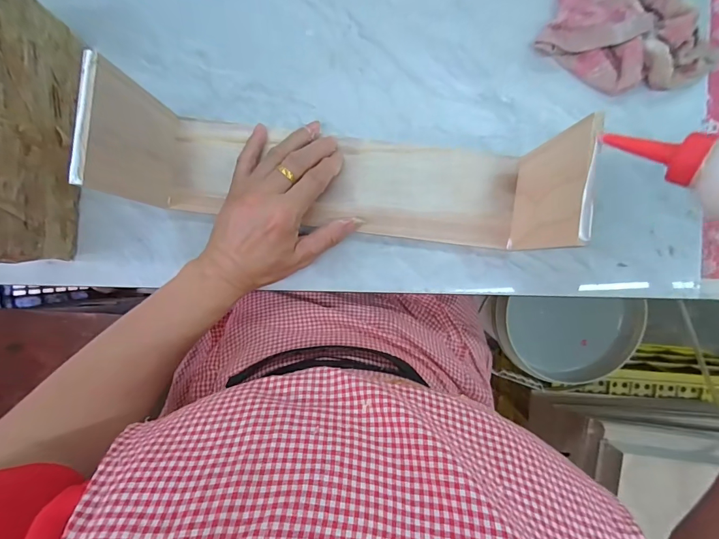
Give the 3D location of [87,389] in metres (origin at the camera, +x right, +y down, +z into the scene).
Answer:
(-0.191, 0.085, 0.264)

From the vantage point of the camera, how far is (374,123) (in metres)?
0.36

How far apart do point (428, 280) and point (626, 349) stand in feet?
1.82

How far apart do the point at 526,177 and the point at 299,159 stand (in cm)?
20.2

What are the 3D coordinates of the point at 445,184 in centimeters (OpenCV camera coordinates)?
(8.1, -8.0, 35.4)

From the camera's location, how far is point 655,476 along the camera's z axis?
49.0 centimetres

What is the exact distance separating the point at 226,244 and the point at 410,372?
19.7 cm

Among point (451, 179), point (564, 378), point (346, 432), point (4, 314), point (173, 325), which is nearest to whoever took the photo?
point (346, 432)

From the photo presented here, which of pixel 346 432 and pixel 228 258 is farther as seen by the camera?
pixel 228 258

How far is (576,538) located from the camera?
6.43 inches

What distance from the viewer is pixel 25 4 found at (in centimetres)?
28.6

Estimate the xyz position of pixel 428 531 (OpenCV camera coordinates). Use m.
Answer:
(0.028, 0.108, 0.155)

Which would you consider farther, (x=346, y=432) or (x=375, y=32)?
(x=375, y=32)

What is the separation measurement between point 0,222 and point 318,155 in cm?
24.7

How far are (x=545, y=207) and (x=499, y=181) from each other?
70 millimetres

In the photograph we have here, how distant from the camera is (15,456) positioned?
237 millimetres

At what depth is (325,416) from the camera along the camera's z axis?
18.4cm

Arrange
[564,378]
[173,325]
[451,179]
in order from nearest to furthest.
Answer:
[173,325] → [451,179] → [564,378]

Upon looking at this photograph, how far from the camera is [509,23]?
351mm

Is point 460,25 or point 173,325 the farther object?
point 460,25

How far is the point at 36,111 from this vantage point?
305 mm

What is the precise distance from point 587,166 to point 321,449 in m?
0.23

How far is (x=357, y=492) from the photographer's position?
0.16m
